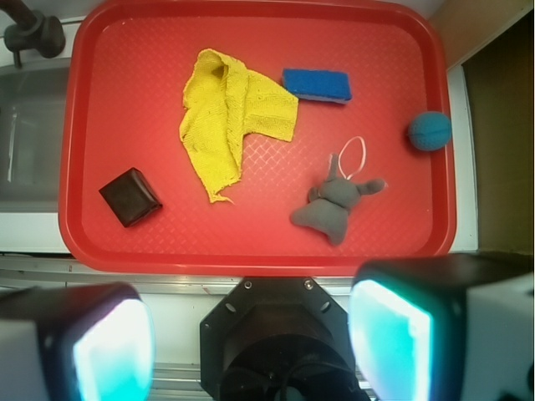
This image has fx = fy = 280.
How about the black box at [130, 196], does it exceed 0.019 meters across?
yes
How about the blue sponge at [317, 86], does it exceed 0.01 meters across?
yes
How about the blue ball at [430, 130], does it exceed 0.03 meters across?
yes
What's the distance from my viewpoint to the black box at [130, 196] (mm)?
266 millimeters
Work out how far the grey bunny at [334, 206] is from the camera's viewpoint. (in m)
0.263 meters
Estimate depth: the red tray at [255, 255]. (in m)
0.286 meters
